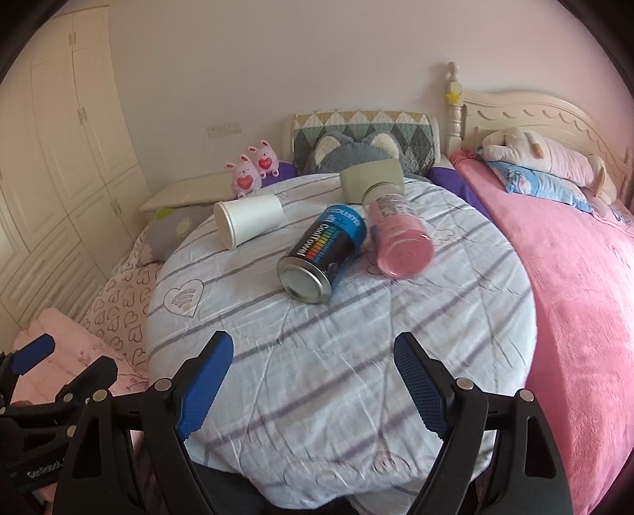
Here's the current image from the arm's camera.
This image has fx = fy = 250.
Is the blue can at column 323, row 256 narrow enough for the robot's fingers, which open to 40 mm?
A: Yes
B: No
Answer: B
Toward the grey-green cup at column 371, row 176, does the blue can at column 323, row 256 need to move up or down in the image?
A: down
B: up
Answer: B
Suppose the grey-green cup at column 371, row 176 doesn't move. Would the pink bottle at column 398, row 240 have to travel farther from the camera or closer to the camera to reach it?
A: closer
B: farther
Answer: B
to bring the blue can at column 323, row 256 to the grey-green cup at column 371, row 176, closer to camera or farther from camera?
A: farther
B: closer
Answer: A
